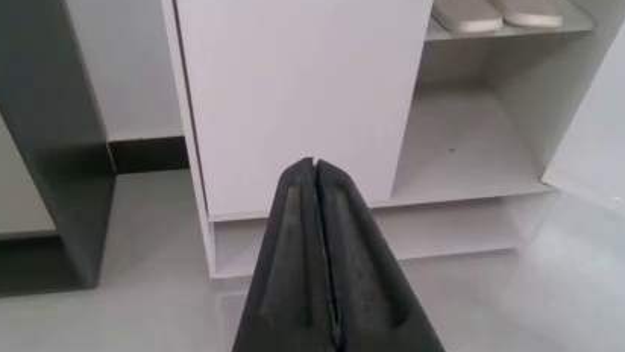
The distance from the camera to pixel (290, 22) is 48.8 centimeters.
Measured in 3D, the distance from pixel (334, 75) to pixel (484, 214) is 42.3 centimeters.
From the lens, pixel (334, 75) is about 53.6 centimeters away.
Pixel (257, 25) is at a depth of 48.5 centimeters.
